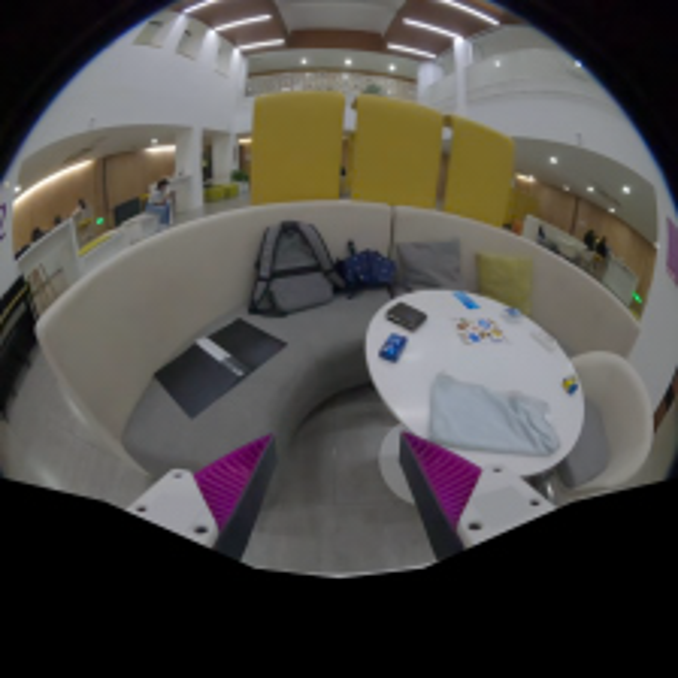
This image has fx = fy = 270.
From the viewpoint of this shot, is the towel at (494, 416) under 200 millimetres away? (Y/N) N
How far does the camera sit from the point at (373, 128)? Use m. 1.183 metres
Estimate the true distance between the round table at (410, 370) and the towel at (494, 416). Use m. 0.254 metres
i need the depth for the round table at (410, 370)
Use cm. 67.3 centimetres
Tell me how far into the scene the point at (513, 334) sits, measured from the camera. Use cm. 82.9 centimetres
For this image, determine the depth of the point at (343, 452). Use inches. 46.4 inches
